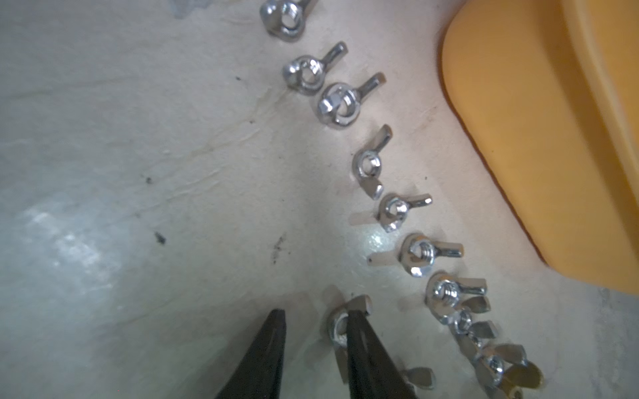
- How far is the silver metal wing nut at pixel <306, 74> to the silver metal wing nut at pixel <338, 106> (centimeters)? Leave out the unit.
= 2.1
